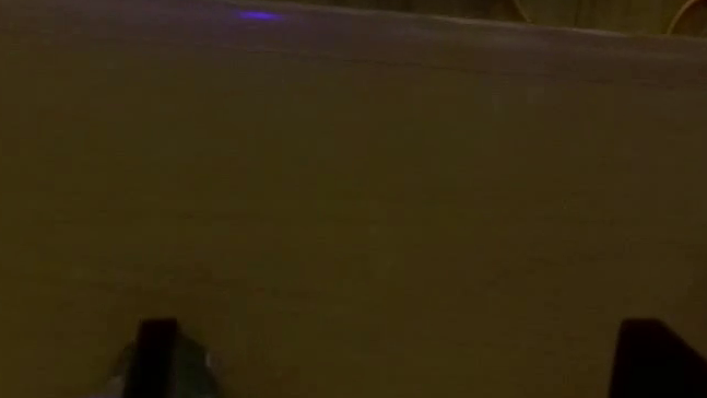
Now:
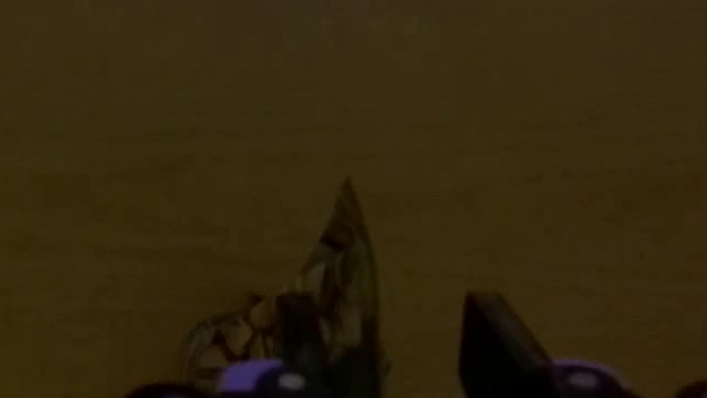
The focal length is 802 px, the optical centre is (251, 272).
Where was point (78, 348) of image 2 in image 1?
[40, 353]
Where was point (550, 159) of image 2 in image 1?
[444, 231]
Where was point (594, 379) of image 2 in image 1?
on the gripper
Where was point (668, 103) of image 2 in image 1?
[560, 189]
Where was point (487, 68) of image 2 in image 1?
[400, 149]
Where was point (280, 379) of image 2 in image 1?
on the gripper
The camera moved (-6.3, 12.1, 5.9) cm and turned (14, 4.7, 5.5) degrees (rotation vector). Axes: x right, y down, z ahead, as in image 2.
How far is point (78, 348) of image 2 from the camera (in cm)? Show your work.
In image 1: (40, 353)
Lens distortion: small
With the camera's turn undone = (40, 353) rotated by (-14, -4.7, -5.5) degrees = (-28, 591)
Shift in y = 591 - 348 = 243 px
Pixels from centre = 591 - 272 = 319 px
Depth = (focal length × move down - pixels from centre × move ahead) / shift = (802 × 12.1 - 319 × 5.9) / 243 = (9704.2 - 1882.1) / 243 = 7822.1 / 243 = 32.2 cm
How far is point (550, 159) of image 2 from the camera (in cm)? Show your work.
In image 1: (444, 231)
Lens distortion: small
With the camera's turn undone = (444, 231) rotated by (-14, -4.7, -5.5) degrees = (382, 412)
Shift in y = 412 - 159 = 253 px
Pixels from centre = 412 - 272 = 140 px
Depth = (focal length × move down - pixels from centre × move ahead) / shift = (802 × 12.1 - 140 × 5.9) / 253 = (9704.2 - 826) / 253 = 8878.2 / 253 = 35.1 cm
